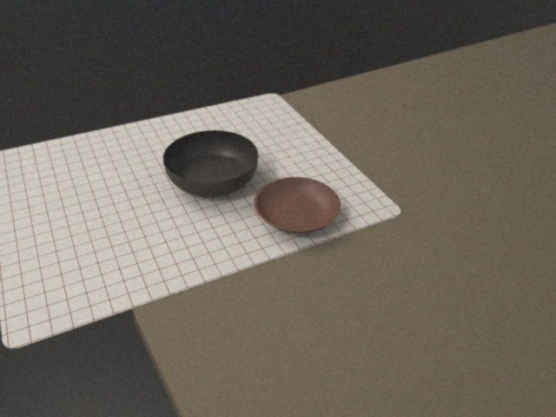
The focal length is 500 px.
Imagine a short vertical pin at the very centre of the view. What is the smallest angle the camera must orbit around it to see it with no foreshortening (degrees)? Roughly 40°
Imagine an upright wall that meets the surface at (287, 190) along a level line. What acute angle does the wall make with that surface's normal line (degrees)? Roughly 36°
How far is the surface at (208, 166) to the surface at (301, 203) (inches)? Roughly 5.2 inches
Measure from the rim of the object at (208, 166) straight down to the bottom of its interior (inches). Roughly 1.2 inches
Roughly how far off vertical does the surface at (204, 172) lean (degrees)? Roughly 90°
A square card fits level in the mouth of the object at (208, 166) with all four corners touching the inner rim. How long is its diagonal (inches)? Roughly 4.3 inches
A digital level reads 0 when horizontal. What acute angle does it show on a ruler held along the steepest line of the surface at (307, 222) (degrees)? Roughly 2°
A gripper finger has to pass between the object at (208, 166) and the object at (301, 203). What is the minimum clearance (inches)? Roughly 0.7 inches
